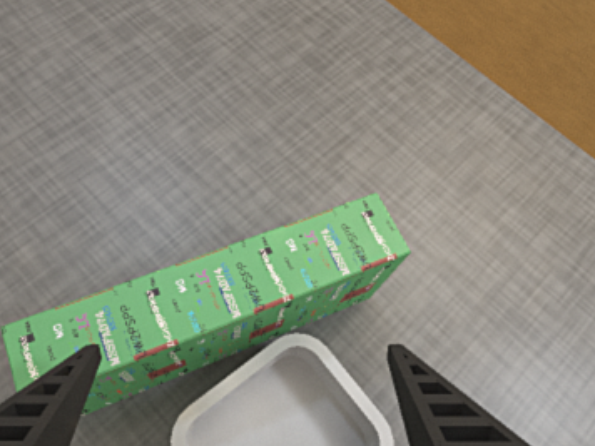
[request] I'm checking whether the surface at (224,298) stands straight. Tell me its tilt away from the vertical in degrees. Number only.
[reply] 90
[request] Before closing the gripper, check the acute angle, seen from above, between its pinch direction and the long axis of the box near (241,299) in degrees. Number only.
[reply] 23
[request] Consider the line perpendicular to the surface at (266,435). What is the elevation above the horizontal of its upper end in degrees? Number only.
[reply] 90
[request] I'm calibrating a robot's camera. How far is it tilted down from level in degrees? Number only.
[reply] 62
